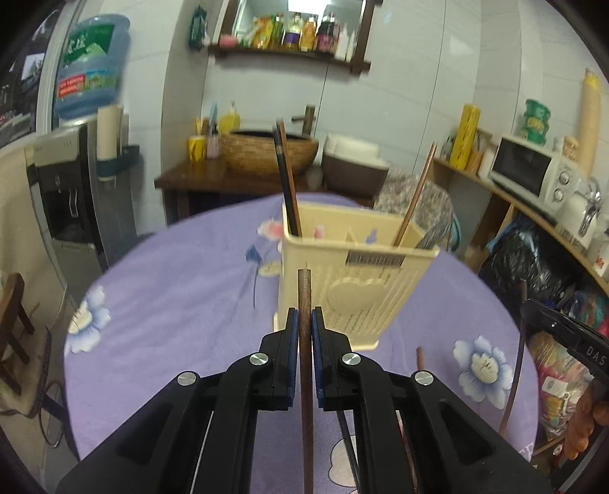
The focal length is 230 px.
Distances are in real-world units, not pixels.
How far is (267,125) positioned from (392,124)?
645 millimetres

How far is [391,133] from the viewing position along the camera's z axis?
1.057 metres

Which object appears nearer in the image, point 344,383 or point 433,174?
point 344,383

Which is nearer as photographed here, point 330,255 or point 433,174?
point 330,255

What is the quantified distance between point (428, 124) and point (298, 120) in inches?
28.71

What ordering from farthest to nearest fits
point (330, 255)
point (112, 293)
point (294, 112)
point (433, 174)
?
point (433, 174) > point (294, 112) > point (112, 293) > point (330, 255)

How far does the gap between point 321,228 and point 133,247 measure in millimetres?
838

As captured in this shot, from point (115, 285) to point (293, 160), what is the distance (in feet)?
2.141

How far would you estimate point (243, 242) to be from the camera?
1.370 feet

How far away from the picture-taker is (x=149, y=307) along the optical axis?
25.7 cm

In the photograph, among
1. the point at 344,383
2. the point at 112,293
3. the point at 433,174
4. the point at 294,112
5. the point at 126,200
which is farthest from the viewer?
the point at 433,174

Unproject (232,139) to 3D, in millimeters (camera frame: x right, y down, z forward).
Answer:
(-245, -390, 692)

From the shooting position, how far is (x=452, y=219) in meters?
0.842

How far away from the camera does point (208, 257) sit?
364mm

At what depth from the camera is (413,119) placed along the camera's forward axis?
3.305 feet

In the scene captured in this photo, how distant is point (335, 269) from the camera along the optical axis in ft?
0.611

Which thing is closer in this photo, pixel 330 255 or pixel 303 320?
pixel 303 320

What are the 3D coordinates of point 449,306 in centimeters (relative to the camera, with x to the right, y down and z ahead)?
(26.4, 9.5, 36.2)

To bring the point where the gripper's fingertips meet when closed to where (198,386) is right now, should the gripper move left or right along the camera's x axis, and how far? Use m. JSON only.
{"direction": "left", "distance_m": 0.035}

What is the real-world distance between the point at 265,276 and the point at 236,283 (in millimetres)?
46

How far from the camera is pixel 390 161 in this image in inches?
45.21

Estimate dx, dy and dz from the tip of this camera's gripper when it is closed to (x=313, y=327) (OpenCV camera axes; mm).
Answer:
(4, -2, -27)

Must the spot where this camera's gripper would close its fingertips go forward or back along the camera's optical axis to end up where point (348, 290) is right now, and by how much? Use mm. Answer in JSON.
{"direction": "forward", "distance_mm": 71}

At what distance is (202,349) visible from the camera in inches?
9.20

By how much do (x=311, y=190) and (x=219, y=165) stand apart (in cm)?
41.3

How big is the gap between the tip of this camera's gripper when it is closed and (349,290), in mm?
81

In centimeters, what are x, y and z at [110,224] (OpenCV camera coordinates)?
(-71.3, -11.1, 62.9)
